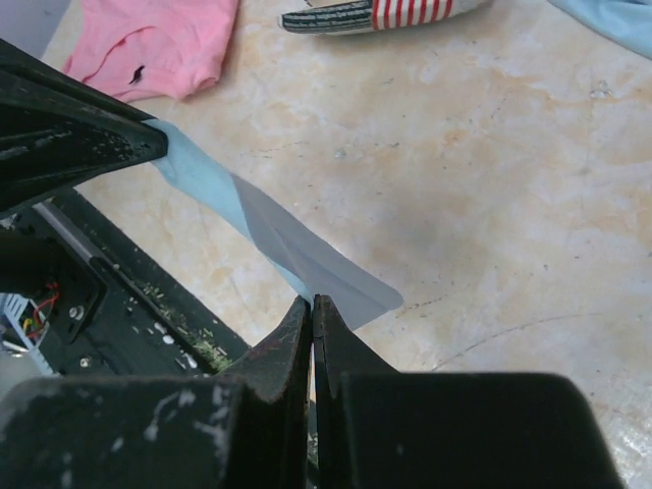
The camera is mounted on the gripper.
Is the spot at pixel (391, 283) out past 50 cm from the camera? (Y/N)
N
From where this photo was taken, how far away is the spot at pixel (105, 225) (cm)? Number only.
43.3
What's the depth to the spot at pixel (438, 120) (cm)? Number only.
28.0
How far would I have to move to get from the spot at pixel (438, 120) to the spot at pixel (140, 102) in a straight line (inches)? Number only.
12.9
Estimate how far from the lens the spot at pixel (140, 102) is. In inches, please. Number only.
17.1
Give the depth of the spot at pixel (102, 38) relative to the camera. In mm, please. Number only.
456
